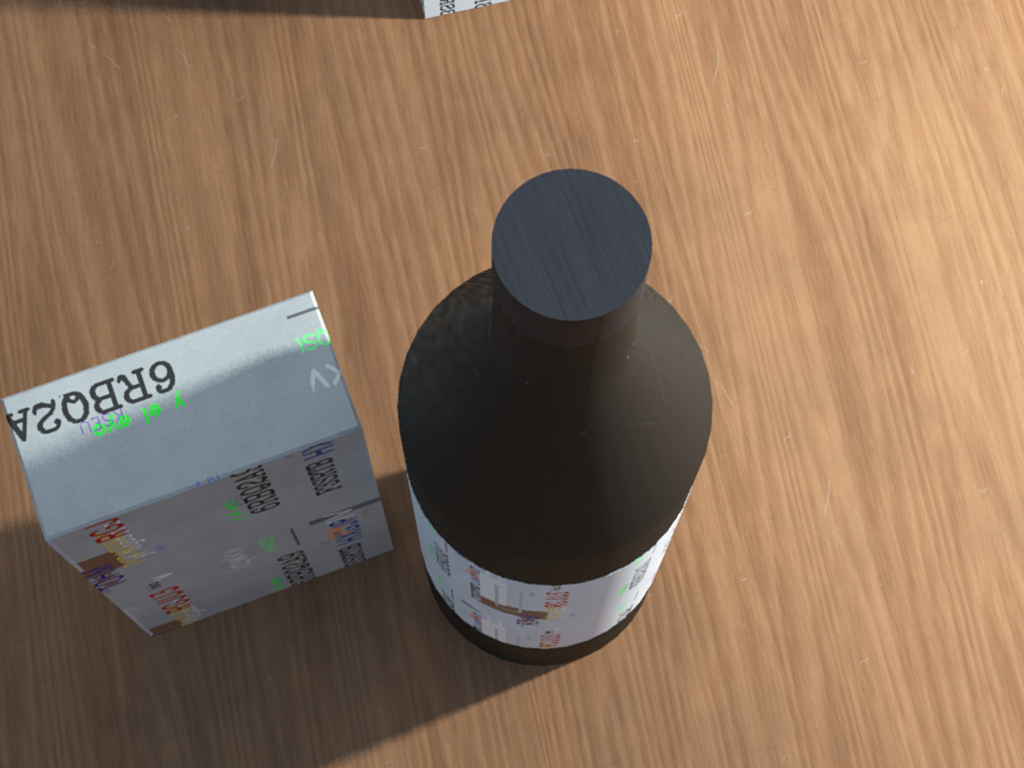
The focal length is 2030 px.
If I'm looking through this camera, how far away is the box seen at [204, 467], in mm? Number only.
509
Quick one: depth of the surface at [115, 402], in mm? Number only.
513
What distance is there between the box seen at [204, 467] and the bottle seen at [552, 426], in mm? Number only.
111
